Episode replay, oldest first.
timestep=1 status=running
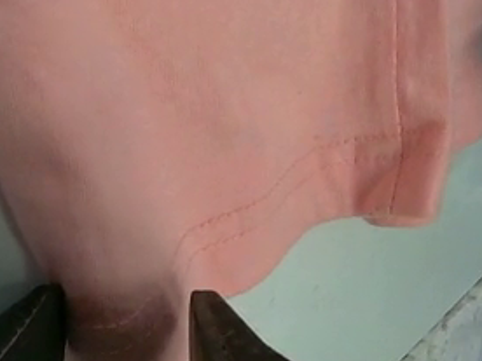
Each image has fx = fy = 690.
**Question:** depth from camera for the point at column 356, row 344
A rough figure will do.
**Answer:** approximately 28 cm

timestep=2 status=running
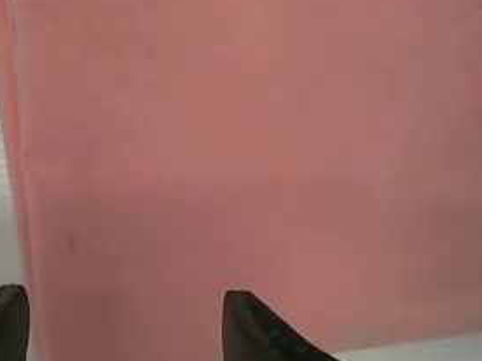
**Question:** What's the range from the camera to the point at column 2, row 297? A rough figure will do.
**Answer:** approximately 13 cm

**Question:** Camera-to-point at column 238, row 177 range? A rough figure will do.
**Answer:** approximately 29 cm

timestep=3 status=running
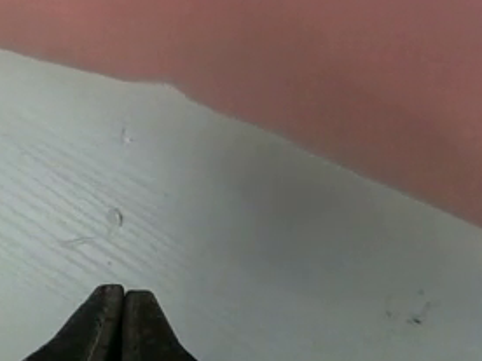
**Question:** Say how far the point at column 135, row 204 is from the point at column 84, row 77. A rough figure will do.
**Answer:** approximately 4 cm

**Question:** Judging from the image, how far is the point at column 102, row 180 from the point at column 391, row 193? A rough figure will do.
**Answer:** approximately 9 cm

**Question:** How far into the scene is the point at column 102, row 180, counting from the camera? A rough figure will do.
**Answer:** approximately 21 cm

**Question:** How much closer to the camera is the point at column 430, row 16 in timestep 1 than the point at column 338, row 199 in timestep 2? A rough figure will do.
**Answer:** 10 cm

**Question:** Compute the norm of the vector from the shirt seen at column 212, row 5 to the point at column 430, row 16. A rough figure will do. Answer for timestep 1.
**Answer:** approximately 8 cm

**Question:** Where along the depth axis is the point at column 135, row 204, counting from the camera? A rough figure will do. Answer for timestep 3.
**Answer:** approximately 21 cm

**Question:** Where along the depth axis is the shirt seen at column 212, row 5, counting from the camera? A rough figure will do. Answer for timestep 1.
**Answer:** approximately 15 cm

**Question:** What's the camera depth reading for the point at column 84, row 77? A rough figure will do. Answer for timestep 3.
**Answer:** approximately 20 cm

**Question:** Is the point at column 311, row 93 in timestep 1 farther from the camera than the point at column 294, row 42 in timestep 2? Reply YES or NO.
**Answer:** NO

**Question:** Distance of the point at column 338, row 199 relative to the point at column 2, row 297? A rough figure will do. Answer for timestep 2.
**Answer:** approximately 20 cm

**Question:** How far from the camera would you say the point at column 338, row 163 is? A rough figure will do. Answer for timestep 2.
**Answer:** approximately 31 cm

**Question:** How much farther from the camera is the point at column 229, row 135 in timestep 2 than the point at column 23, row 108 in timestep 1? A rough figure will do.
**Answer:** 17 cm

